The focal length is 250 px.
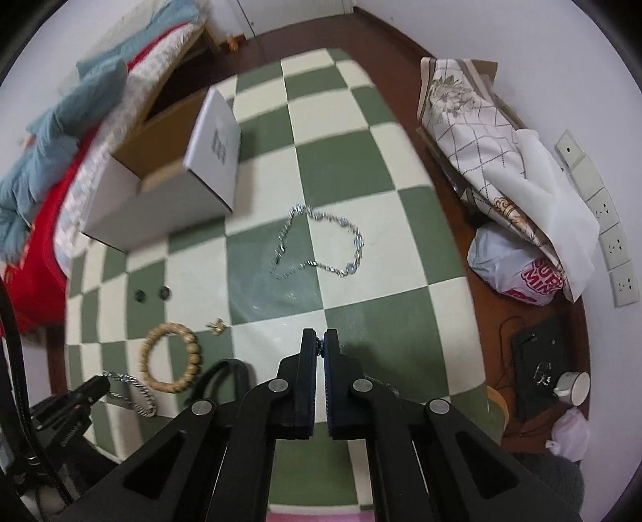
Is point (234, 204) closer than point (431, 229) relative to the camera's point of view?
No

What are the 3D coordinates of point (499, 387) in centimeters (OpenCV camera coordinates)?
(47.6, 30.3, 47.5)

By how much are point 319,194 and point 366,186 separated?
0.040 m

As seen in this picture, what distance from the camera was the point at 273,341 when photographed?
17.5cm

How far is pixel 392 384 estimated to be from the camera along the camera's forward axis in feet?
0.494

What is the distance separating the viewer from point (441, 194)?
64.0 cm

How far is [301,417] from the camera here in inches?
2.46

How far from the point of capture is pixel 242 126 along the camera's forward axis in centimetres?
25.0

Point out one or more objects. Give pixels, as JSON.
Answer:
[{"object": "thin chain", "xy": [320, 348]}]

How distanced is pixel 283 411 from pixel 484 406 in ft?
0.513

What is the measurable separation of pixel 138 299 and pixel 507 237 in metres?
0.676

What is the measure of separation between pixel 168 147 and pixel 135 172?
0.075 m

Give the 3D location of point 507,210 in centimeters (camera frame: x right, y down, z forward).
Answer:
(37.5, -12.4, 37.9)

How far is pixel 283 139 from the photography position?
22.7cm

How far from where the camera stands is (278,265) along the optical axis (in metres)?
0.190

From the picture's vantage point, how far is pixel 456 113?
17.33 inches
